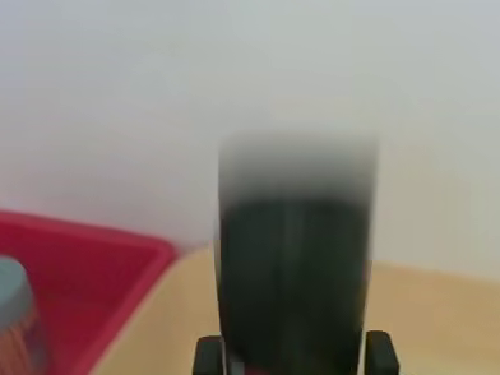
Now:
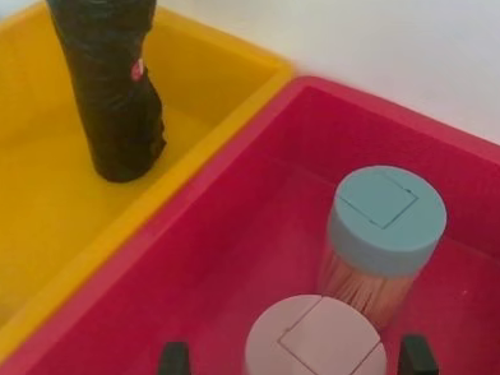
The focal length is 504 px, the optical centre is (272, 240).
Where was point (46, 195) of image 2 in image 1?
out of view
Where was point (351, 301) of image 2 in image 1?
out of view
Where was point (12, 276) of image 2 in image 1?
out of view
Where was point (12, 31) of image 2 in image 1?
out of view
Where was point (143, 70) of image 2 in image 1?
out of view
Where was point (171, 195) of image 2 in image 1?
out of view
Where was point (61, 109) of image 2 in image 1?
out of view
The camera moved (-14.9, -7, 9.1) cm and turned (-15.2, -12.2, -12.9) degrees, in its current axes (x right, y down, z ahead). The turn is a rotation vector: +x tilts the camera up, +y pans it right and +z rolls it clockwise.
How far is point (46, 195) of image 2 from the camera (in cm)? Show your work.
Match in image 1: out of view, so can't triangulate
Depth ≈ 31.4 cm
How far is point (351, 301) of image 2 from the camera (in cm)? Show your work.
Match in image 1: out of view, so can't triangulate
Depth ≈ 23.9 cm
